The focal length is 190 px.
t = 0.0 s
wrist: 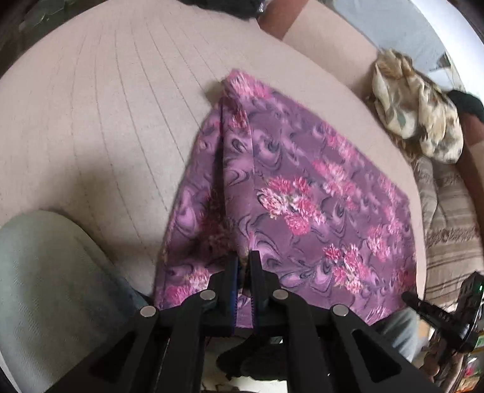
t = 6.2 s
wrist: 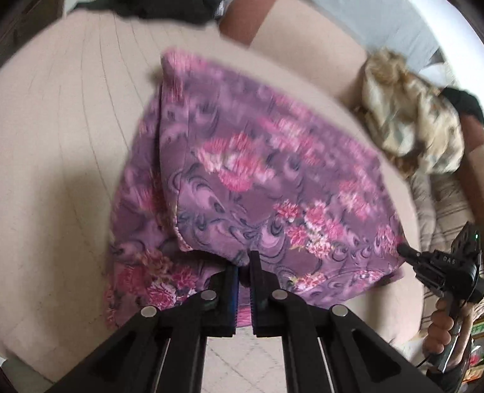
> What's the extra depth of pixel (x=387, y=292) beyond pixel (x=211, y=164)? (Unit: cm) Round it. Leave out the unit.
9
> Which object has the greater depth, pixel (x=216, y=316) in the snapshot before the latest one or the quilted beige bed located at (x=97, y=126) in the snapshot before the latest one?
quilted beige bed located at (x=97, y=126) in the snapshot before the latest one
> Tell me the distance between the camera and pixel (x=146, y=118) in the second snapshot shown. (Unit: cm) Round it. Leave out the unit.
17
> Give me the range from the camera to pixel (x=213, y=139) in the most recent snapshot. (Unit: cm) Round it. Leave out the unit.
19
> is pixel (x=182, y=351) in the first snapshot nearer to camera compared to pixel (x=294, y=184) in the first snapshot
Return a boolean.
True
